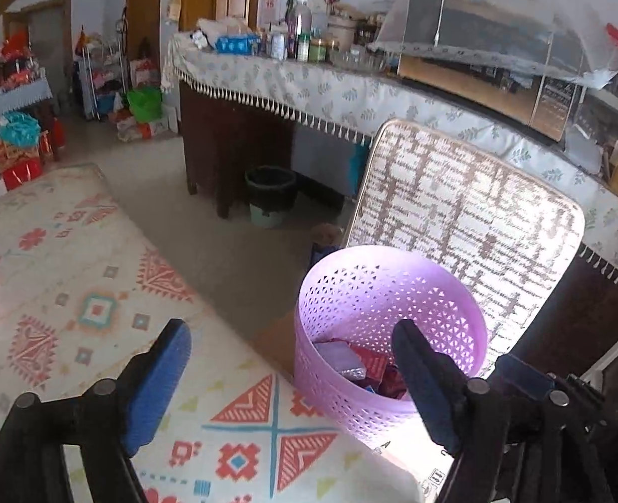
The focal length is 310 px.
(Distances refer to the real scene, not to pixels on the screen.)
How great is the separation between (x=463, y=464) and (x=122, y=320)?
0.313 metres

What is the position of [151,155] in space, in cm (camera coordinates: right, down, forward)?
(-129.5, -78.8, 221.7)

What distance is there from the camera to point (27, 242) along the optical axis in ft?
1.046

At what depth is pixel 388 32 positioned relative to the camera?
0.731 metres

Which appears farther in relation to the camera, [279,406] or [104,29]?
[104,29]

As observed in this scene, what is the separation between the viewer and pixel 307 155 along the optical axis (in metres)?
1.777

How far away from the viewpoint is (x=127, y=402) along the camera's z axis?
0.219 feet

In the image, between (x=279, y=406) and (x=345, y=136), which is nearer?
(x=279, y=406)

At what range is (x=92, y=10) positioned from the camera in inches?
99.73

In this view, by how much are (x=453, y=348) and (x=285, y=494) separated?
0.876ft

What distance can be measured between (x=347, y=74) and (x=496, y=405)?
92.9cm

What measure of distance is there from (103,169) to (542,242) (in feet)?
8.704

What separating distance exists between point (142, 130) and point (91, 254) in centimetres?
276.9

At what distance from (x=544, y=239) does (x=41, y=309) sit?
2.332ft

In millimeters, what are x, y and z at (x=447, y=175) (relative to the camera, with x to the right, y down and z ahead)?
(233, -124, 467)

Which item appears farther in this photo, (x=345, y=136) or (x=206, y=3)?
(x=206, y=3)

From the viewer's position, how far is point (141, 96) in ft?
7.761

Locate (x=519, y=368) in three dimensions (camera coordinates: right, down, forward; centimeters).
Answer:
(15.6, 8.7, 17.6)

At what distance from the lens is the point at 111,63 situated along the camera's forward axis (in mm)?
2638

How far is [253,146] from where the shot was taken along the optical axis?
1559mm

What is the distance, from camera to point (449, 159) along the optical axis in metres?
0.462

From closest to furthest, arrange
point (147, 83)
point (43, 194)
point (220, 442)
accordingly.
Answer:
point (220, 442), point (43, 194), point (147, 83)

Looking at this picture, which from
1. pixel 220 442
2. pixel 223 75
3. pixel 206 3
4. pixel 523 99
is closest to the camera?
pixel 220 442
